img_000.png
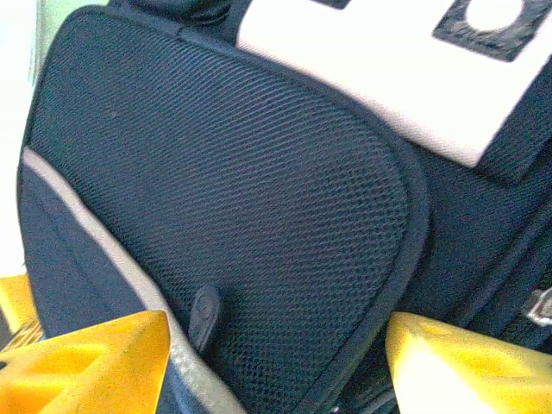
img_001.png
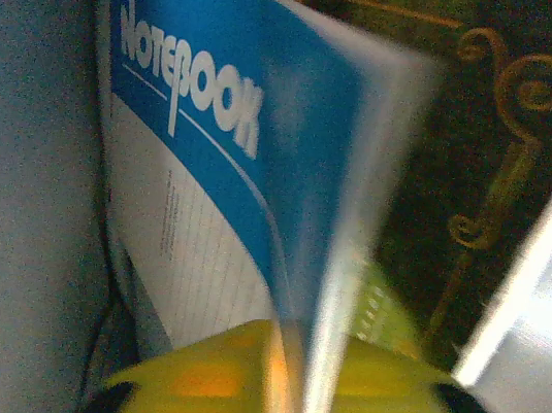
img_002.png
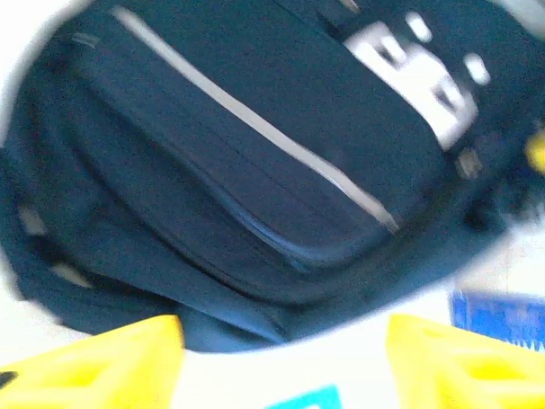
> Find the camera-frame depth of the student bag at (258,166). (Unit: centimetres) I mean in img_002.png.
23.6 cm.
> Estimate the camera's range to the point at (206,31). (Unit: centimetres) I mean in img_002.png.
25.0 cm.
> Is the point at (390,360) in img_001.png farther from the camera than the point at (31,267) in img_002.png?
No.
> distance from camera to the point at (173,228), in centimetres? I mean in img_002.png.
22.0 cm.
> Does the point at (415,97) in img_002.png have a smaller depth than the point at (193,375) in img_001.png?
No.
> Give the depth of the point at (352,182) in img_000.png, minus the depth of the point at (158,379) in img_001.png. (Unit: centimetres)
2.6 cm.
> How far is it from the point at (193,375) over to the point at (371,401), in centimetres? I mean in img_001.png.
3.1 cm.
